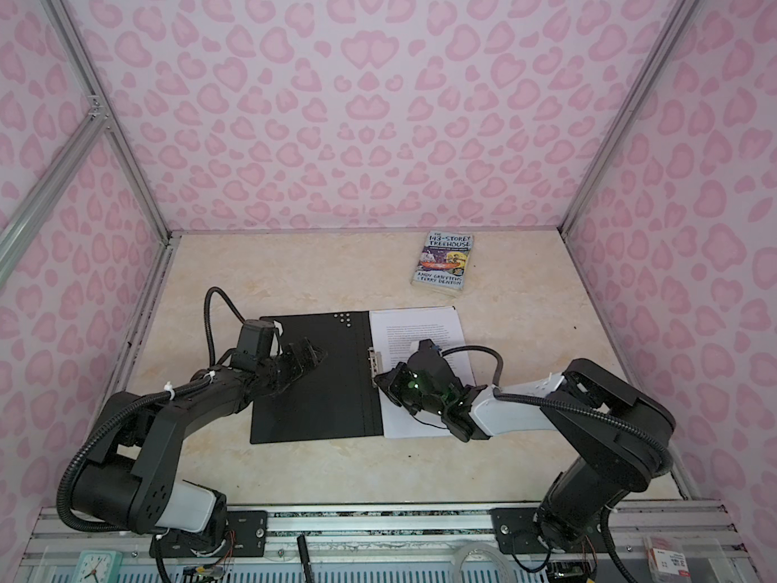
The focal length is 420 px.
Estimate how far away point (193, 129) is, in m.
1.019
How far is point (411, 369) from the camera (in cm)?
72.7
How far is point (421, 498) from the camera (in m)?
0.790
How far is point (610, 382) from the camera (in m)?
0.508
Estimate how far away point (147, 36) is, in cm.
86.2
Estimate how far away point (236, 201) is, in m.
1.189
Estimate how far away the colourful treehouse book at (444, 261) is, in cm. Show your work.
True size ~ 13.9 cm
Endpoints: (418, 255), (470, 267)
Size in pixels = sqrt((470 - 418)**2 + (267 - 255)**2) = 53 px
Distance from the camera = focal length * true size / size in pixels = 420 * 13.9 / 53 = 110.2 cm
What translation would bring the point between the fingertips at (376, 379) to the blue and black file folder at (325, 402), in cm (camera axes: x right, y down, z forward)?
-11.1, 4.7, -1.1
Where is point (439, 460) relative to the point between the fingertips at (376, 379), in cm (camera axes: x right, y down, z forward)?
11.7, 13.8, -8.4
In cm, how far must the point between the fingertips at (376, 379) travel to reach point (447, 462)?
21.3
